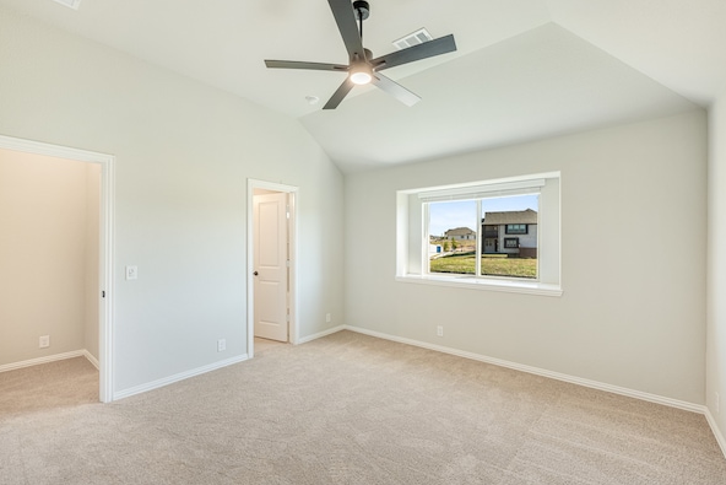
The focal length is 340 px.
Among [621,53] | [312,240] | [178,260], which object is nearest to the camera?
[621,53]

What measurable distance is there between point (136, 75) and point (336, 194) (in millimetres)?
2866

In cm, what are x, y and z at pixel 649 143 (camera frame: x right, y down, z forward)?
(255, -88, 297)

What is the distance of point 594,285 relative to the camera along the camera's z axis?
3248mm

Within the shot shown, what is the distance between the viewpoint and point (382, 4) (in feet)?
7.42

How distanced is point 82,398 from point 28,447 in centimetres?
79

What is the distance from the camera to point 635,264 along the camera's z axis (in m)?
3.04

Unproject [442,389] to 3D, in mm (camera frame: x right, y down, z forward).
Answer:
(762, 1418, 3233)

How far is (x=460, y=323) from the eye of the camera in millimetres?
4183

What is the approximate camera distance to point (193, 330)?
356cm

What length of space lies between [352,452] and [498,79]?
10.5 feet

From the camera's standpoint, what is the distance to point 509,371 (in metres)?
3.68

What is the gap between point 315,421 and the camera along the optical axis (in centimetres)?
266

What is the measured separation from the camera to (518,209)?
4.15m

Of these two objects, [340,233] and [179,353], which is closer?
[179,353]

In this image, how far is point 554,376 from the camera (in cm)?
347

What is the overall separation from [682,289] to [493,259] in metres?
1.85

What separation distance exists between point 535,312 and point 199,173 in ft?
12.8

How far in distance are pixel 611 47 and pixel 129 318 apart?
4.47 m

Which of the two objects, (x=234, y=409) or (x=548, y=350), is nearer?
(x=234, y=409)

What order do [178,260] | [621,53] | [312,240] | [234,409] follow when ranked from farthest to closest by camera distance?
[312,240]
[178,260]
[234,409]
[621,53]

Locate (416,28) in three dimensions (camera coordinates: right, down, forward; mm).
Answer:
(398, -1592, 2495)

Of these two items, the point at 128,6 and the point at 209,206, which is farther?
the point at 209,206
